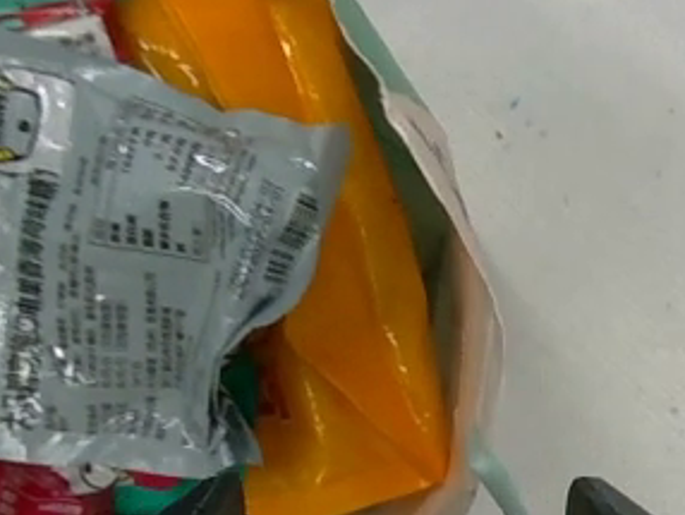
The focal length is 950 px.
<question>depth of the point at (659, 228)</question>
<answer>40.0 cm.</answer>
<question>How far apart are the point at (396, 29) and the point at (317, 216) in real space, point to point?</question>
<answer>26.5 cm.</answer>
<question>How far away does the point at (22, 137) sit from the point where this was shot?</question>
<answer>19.7 cm.</answer>
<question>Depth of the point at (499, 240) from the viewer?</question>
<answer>41.3 cm.</answer>
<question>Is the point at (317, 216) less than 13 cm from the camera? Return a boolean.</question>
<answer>False</answer>
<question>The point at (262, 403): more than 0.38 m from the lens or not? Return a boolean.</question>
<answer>False</answer>
